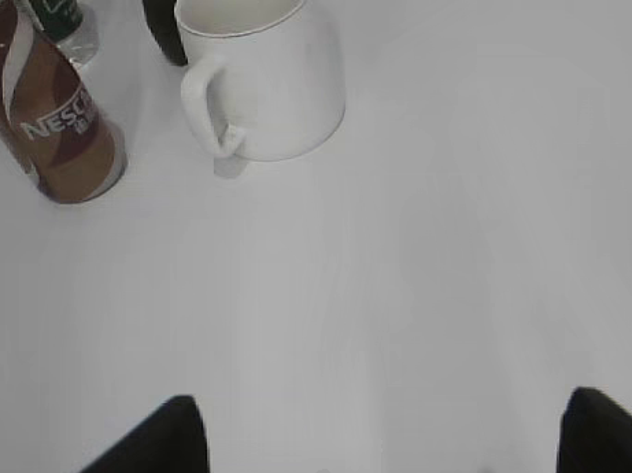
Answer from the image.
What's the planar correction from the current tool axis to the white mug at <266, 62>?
Move 5.9 centimeters to the left and 4.1 centimeters up.

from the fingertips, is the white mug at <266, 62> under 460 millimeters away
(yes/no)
Yes

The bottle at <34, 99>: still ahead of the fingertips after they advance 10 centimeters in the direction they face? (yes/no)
Yes

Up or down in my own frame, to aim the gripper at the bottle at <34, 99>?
To aim directly at the bottle at <34, 99>, the end effector must shift, in its own frame, up.

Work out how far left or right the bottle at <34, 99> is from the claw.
Best guess: 17.8 centimeters to the left.

